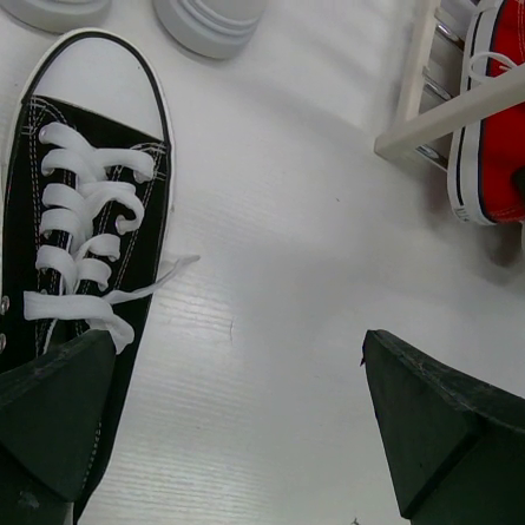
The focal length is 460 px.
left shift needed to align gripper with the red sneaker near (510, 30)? no
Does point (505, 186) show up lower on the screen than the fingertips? No.
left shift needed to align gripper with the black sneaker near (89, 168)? yes
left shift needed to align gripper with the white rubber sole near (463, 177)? no
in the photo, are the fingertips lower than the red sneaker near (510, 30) Yes.
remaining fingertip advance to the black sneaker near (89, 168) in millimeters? 96 millimeters forward.
